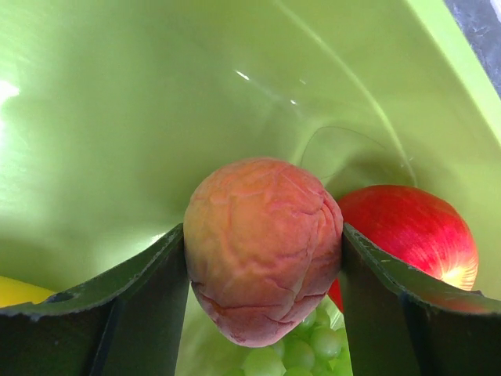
Can you tell how far the lime-green basin is from the camera?
Around 5 in.

Say how far the pinkish peach @ (261, 235) is from the glossy red apple @ (418, 231).
Around 3 in.

Width of the pinkish peach greater than 4 in? (Y/N)
N.

